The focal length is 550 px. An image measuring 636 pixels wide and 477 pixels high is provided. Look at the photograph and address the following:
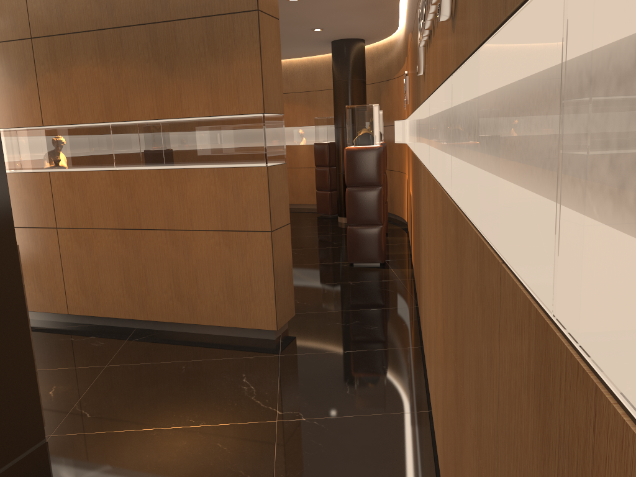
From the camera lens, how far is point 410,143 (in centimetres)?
678

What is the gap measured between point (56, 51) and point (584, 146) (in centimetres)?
507

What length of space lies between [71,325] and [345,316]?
2.59 metres

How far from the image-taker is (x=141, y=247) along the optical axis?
15.8ft

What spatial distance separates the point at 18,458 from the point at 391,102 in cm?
957

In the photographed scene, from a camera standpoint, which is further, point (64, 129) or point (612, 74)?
point (64, 129)

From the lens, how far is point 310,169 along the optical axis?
12.4m

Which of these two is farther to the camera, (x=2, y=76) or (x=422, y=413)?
(x=2, y=76)

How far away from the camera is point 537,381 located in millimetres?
725

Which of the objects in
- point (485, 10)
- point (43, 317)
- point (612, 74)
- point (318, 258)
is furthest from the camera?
point (318, 258)

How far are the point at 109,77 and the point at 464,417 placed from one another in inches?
163

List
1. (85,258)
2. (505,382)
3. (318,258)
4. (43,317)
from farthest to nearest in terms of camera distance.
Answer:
(318,258)
(43,317)
(85,258)
(505,382)

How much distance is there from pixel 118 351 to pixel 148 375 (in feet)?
2.08

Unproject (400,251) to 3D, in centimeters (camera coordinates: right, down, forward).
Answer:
(116, 18, 779)

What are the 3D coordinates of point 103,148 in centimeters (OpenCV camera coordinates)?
(-185, -77, 474)

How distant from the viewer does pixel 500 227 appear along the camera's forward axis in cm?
100

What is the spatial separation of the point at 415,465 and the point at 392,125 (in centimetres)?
819

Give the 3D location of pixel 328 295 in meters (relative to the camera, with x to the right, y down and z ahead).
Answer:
(0.11, 0.60, 5.80)

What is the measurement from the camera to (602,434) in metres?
0.50

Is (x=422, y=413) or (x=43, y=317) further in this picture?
(x=43, y=317)

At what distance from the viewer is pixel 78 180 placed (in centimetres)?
489

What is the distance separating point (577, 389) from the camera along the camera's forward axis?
56 centimetres

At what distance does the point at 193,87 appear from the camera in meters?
4.35
